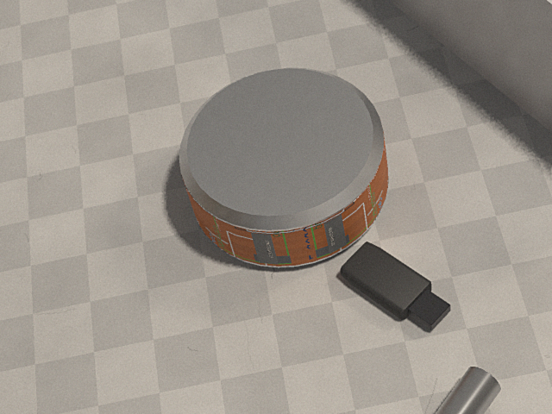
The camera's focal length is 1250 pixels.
> How far from the camera would you say the can at <285, 166> is, in centimeters?
50.0 cm
> Under 35 cm from the camera, the plug at <394, 285>?
No
> Say how far the can at <285, 166> is from the plug at <394, 285>. (in centimeters)
6.4 cm
> Between the point at <471, 391> and the point at <473, 55>, which is nearer the lens?
The point at <471, 391>
